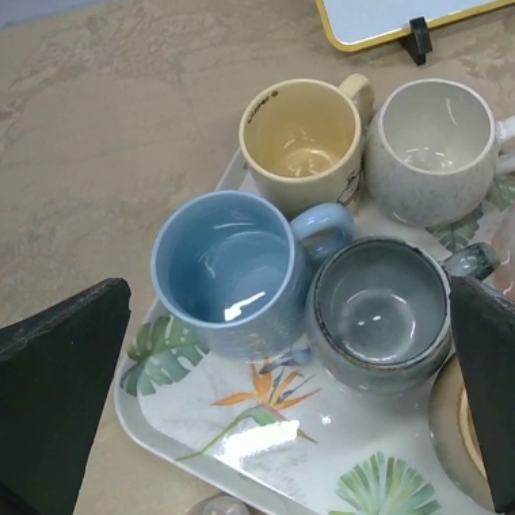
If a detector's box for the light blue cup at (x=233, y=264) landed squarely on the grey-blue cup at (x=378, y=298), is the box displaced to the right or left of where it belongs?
Right
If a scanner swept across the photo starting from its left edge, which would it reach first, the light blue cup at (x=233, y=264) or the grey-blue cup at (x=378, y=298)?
The light blue cup
